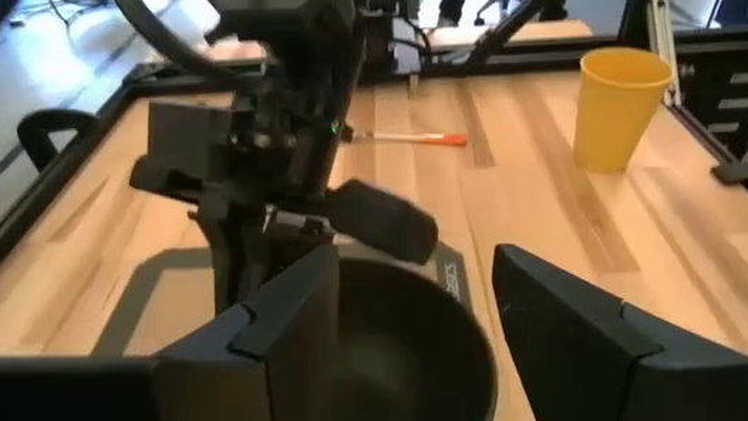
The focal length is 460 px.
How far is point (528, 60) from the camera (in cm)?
65.5
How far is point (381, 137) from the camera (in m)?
0.557
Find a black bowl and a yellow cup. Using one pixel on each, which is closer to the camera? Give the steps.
Black bowl: at (417, 376), depth ≈ 29.6 cm
Yellow cup: at (599, 142), depth ≈ 45.8 cm
Depths: 29.6 < 45.8
Closer to the camera: black bowl
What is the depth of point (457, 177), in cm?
48.9
